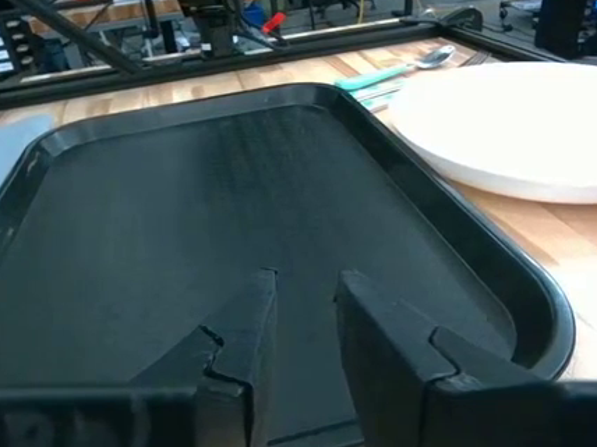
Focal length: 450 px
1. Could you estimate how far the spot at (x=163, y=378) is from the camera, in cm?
Around 5.9 centimetres.
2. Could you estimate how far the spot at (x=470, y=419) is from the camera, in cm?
Around 5.0 centimetres.
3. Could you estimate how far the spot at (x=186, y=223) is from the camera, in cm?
Around 36.3 centimetres.
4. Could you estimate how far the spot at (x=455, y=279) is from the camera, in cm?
Around 28.1 centimetres.
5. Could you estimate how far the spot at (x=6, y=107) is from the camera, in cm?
Around 65.8 centimetres.
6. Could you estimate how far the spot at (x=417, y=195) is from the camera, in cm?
Around 35.4 centimetres.
